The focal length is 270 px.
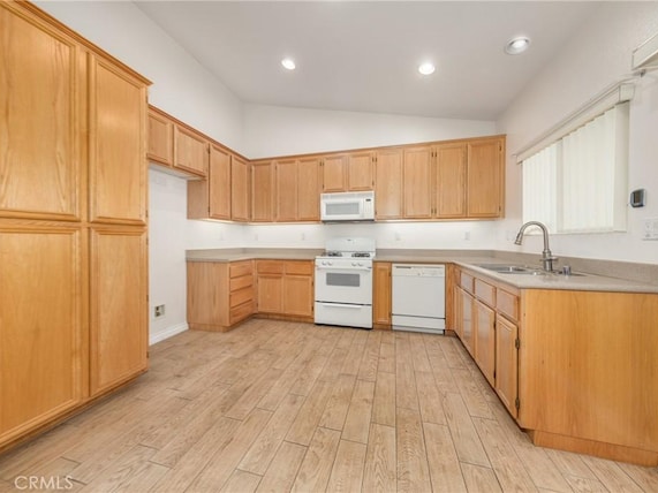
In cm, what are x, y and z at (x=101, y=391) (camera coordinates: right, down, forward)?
(-151, 97, 181)

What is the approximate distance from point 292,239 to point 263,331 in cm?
158

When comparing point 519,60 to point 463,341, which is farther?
point 463,341

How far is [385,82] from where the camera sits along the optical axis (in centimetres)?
298

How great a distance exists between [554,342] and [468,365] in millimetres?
1140

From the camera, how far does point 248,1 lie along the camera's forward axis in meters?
2.24

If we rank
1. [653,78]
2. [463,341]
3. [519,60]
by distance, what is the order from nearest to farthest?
[653,78] < [519,60] < [463,341]

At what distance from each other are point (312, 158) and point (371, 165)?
2.89 ft

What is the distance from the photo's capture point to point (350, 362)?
2540 mm

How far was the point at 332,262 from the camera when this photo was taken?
3574mm

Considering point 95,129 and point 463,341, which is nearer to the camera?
point 95,129

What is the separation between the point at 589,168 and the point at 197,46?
391cm

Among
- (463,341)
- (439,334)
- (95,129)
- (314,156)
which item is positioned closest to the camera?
(95,129)

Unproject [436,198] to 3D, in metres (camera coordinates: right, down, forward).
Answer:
(1.43, -0.63, 3.53)

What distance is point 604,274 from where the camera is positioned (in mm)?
1658

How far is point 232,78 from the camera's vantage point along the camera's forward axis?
3638 mm

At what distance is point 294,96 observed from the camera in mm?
3772

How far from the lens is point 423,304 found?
129 inches

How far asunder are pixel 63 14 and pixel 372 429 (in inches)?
141

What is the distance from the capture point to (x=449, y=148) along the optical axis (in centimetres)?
346

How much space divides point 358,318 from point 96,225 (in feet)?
9.13

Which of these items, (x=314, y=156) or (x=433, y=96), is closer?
(x=433, y=96)

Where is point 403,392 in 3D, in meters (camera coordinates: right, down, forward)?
(0.57, 1.11, 2.02)
